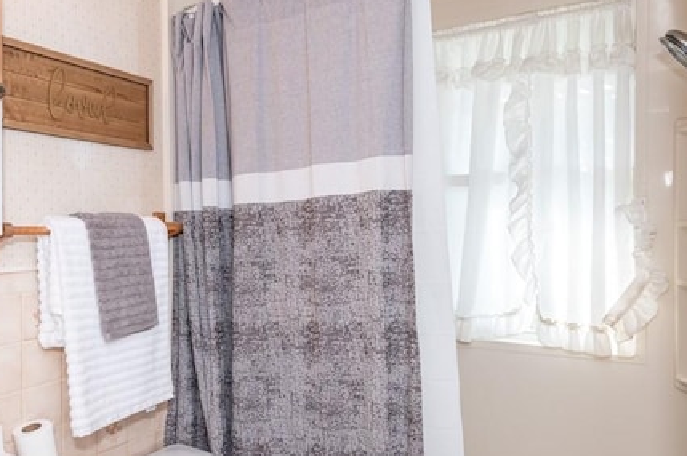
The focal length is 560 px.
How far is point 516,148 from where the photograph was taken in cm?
219

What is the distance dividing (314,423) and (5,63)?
121 centimetres

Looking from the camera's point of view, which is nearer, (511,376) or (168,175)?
(168,175)

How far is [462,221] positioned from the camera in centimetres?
235

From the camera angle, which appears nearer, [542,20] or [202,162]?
[202,162]

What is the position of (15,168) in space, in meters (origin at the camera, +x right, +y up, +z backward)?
(-0.82, 0.15, -1.34)

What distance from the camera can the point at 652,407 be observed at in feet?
6.70

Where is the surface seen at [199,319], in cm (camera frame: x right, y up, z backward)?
(-45, -28, -169)

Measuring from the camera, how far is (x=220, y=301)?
1706 millimetres

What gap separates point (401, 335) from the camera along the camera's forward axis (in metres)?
1.42

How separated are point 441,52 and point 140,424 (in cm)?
182

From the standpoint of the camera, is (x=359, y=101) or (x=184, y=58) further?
(x=184, y=58)

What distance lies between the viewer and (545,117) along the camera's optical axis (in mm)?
2185

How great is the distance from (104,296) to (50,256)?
164mm

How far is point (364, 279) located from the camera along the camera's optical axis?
145 cm

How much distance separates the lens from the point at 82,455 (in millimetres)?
1460

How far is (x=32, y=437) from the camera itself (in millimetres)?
1249

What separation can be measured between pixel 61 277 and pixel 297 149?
2.29 feet

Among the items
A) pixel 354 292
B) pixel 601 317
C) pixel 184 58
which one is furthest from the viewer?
pixel 601 317

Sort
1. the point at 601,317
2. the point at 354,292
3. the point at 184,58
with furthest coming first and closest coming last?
the point at 601,317 > the point at 184,58 > the point at 354,292

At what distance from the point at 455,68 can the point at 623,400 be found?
1.40 meters

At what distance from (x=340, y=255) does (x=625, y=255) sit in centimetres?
114

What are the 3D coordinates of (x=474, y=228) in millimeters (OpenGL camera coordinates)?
(505, -3, -2273)
